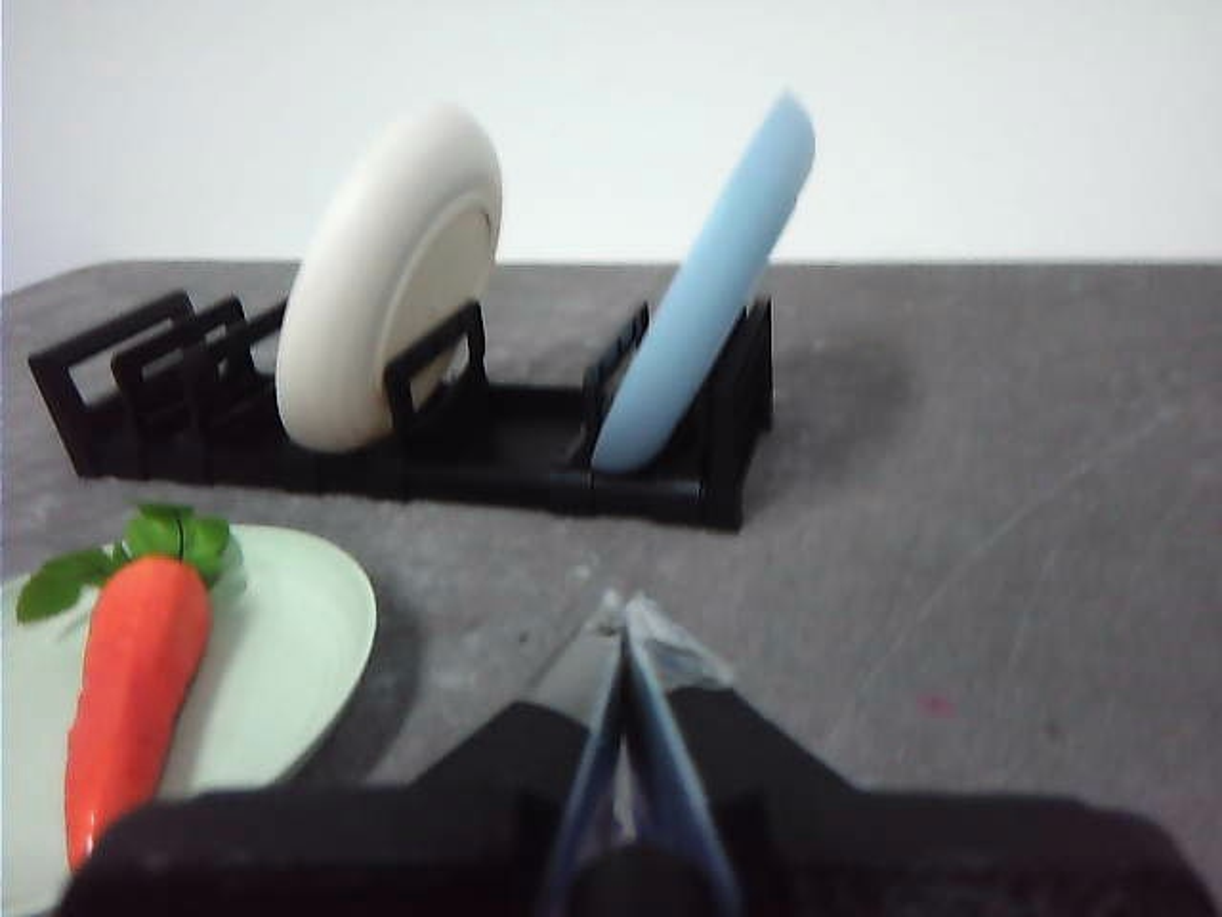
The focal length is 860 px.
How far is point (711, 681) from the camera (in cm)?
10.6
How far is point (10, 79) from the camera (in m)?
0.876
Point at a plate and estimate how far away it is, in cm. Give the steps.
Location: (401, 253)
Edge pixels: (285, 429), (483, 132)
Size in the image = sqrt((483 - 285)**2 + (429 - 132)**2) = 357 px
Physical size ~ 17.2 cm
Distance from the camera = focal length * physical size / size in the image = 860 * 17.2 / 357 = 41.4 cm
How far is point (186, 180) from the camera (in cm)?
88.6
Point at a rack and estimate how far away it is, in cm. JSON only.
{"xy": [188, 415], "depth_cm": 51.0}
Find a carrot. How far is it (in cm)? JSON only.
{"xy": [149, 625], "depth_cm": 32.5}
